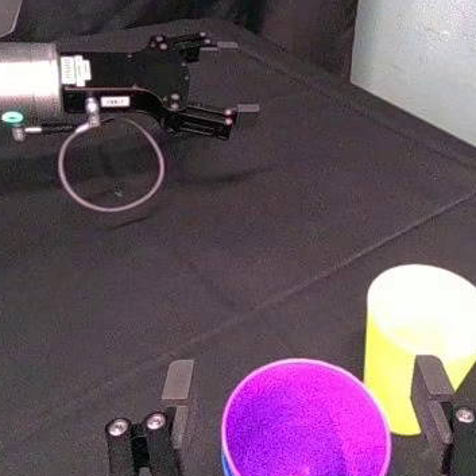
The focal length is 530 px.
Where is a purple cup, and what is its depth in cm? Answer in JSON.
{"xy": [302, 422], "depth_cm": 24.1}
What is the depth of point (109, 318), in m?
0.36
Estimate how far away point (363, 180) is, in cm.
51.2
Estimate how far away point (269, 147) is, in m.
0.55
